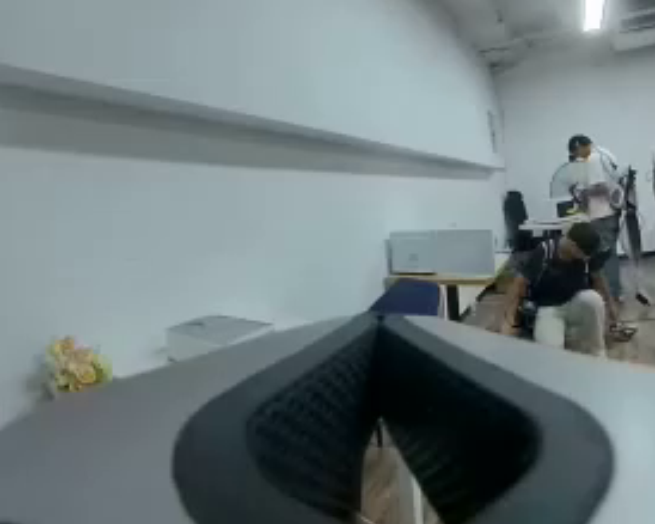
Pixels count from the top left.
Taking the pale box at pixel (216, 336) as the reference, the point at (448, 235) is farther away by 0.9 m.
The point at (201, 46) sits 0.9 m from the camera.
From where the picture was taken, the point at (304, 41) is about 1.3 m away.
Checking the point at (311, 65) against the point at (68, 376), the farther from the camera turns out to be the point at (311, 65).
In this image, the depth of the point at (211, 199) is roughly 1.2 m.
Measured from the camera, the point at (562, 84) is 4.0 m away.
